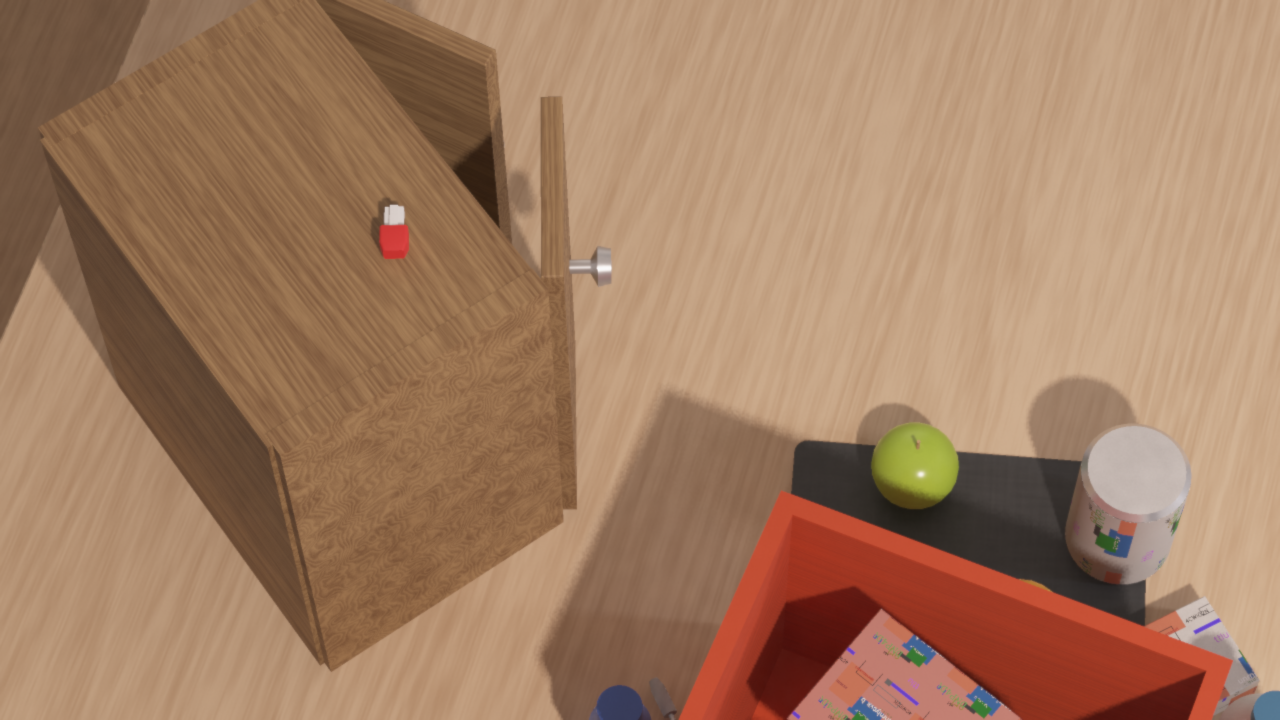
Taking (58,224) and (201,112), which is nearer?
(201,112)

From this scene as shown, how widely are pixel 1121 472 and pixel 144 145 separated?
2.242 ft

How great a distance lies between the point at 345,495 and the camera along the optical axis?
6.834 feet

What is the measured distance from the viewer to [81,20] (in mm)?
3291

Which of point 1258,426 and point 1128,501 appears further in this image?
point 1258,426

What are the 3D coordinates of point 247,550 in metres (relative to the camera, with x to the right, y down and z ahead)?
(-0.270, 0.131, 2.284)

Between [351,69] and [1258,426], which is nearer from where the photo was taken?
[351,69]

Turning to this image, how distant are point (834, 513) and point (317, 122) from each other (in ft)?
1.342

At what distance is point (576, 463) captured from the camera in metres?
2.345

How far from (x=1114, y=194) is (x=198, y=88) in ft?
2.377

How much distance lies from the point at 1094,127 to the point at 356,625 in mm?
682

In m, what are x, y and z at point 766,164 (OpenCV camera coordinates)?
(0.094, -0.146, 2.472)

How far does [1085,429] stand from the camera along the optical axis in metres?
2.366

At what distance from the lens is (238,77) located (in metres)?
2.110

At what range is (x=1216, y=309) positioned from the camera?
2411mm

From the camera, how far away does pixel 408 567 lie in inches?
87.75

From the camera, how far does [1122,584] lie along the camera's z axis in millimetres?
2303
